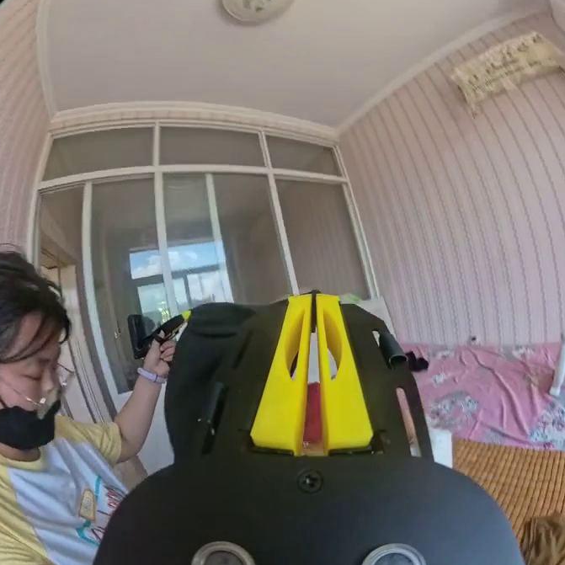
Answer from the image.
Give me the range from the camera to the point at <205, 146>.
6.2 feet.
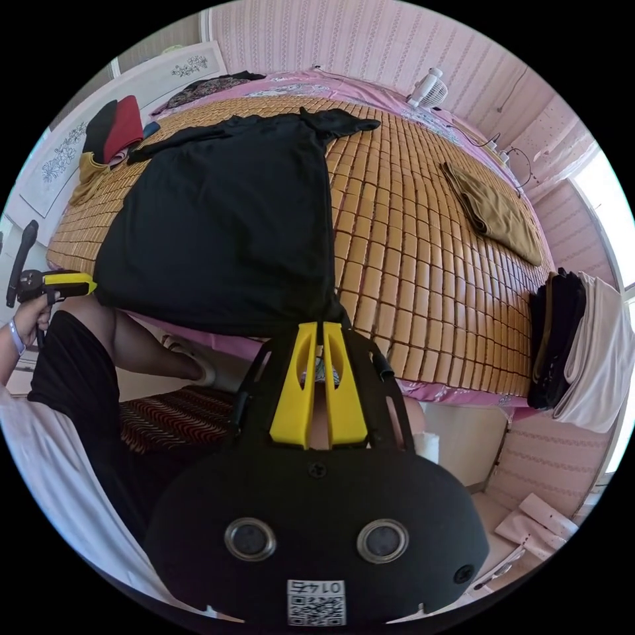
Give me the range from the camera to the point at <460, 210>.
0.9 feet.
